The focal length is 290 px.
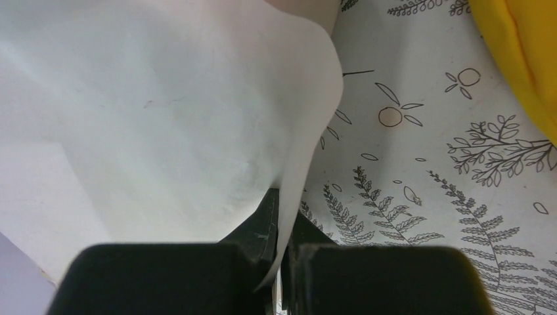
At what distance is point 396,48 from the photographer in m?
0.098

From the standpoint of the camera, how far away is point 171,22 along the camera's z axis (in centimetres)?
13.5

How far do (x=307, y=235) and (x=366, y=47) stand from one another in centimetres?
7.0

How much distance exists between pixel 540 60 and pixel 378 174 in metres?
0.062

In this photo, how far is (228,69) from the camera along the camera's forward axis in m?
0.136

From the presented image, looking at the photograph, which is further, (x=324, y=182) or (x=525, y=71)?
(x=324, y=182)

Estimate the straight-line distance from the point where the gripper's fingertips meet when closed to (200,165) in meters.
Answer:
0.054

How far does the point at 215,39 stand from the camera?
131 millimetres

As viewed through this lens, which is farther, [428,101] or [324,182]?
[324,182]

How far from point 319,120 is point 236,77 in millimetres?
46

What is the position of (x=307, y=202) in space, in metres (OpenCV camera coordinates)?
(0.014, 0.021, 0.146)

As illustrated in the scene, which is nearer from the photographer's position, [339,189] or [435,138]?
[435,138]

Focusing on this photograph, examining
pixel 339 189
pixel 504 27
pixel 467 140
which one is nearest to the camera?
pixel 504 27

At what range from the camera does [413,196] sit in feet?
0.377

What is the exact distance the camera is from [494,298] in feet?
0.372

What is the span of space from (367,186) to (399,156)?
20 mm

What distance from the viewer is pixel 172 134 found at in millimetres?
167

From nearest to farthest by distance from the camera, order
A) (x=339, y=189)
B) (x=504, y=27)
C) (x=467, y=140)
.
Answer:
(x=504, y=27)
(x=467, y=140)
(x=339, y=189)

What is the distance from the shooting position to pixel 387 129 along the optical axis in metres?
0.110

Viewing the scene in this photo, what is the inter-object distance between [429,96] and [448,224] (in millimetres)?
52

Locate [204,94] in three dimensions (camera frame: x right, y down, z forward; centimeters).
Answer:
(-4.0, -3.4, 14.7)

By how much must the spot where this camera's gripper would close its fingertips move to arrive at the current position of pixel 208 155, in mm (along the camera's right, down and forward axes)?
(-41, -21, 15)

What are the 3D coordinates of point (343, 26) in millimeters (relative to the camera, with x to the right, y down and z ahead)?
(23, -49, 104)

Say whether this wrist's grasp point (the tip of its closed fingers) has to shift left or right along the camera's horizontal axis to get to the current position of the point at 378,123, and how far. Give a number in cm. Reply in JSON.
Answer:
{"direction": "right", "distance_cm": 3.9}

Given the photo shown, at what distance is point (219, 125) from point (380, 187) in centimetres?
8.7

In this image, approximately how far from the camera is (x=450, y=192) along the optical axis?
0.107m

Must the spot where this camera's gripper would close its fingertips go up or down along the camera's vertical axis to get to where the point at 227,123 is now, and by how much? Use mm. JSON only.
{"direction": "up", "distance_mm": 38}
